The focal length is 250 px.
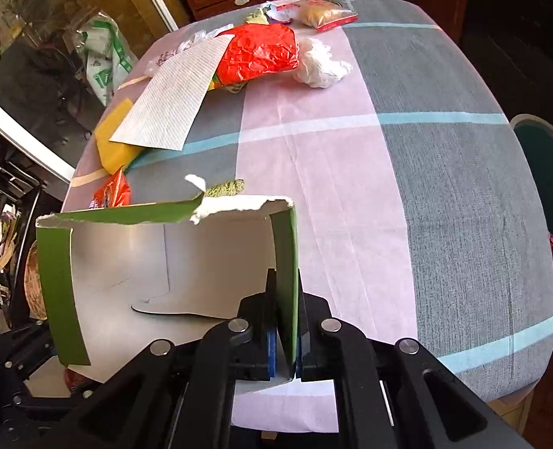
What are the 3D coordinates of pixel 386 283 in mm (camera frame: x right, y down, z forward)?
(73, 40, 153)

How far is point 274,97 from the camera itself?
9.38 inches

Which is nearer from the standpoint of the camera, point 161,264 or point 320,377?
point 320,377

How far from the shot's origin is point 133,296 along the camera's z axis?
152 mm

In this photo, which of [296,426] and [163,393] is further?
[296,426]

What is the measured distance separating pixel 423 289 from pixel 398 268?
0.078ft

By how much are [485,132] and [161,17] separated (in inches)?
51.95

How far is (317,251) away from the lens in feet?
0.565

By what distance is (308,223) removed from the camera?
0.594ft

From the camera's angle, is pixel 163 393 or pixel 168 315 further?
pixel 168 315

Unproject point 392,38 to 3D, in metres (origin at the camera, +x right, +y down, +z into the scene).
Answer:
(0.155, -0.249, 0.241)

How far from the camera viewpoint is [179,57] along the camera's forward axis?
23.6 cm

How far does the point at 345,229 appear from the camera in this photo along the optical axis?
0.173 metres

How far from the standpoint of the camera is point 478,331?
121 millimetres

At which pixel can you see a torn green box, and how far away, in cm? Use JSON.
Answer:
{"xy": [163, 269], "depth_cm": 17.0}

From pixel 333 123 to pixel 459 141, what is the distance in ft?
0.392

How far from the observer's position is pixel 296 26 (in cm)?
29.3

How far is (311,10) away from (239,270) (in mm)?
356
